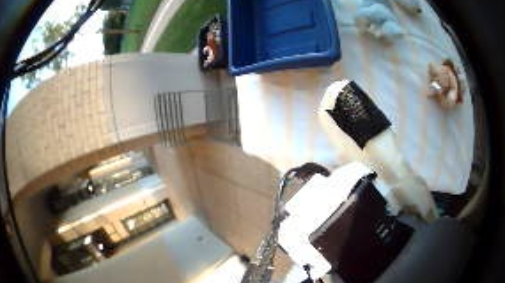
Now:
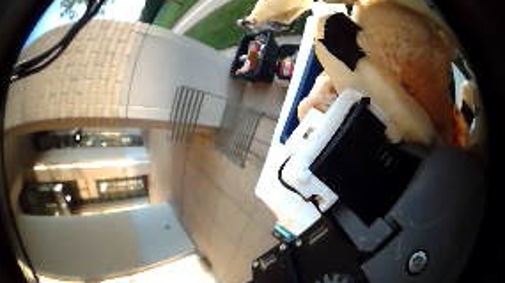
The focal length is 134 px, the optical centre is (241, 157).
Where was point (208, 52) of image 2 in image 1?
[174, 57]
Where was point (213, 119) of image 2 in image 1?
[198, 115]
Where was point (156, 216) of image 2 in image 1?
[187, 232]
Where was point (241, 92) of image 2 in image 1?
[218, 81]
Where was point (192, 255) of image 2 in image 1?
[232, 257]
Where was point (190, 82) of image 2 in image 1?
[164, 88]
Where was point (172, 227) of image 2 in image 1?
[205, 237]
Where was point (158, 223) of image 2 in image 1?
[190, 238]
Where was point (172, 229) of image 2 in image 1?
[205, 238]
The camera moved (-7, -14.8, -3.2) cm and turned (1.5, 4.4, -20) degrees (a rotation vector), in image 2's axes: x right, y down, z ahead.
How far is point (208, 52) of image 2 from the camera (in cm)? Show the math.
Same point in image 1: (174, 57)
Lens distortion: too large to triangulate
Depth ~ 106.4 cm
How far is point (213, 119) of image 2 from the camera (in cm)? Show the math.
Same point in image 1: (198, 115)
Lens distortion: small
Without the rotation = (198, 115) rotated by (-1.5, -4.4, 20) degrees = (204, 104)
Shift in y = 104 - 119 = -15 px
Pixels from centre = 104 - 157 = -53 px
Depth = (focal length * move down - pixels from centre * move ahead) / shift = (134 * (-14.8) - (-53) * (-3.2)) / (-15) = (-1983.2 - 169.6) / (-15) = -2152.8 / (-15) = 143.5 cm
